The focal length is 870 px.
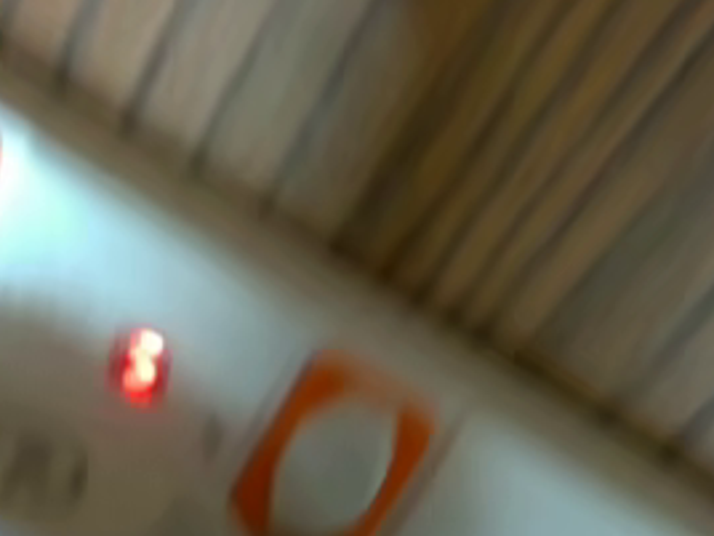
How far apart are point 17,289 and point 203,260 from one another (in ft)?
0.066

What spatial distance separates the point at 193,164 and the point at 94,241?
0.84 inches

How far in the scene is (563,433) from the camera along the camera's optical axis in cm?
10.1

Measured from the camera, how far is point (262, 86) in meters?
0.104

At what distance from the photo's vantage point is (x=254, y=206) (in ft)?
0.356

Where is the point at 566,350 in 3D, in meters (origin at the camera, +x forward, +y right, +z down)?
(0.110, 0.026, 0.011)

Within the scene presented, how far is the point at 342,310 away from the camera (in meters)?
0.096

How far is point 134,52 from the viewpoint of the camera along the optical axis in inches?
4.11

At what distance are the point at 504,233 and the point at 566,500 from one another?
3.2 cm

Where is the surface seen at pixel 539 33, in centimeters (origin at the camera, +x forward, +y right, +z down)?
(9.9, 2.0, -2.6)

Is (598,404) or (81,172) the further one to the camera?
(598,404)

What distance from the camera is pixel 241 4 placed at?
3.98 inches

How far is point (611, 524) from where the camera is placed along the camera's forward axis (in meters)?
0.095

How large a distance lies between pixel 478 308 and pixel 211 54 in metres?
0.045

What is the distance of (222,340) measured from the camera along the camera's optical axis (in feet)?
0.302

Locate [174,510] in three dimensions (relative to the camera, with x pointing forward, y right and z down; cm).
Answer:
(7.3, -1.6, 2.1)

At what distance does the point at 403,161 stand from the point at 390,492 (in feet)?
0.127

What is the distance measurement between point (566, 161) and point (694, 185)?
0.015 m

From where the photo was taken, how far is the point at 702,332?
0.106 metres
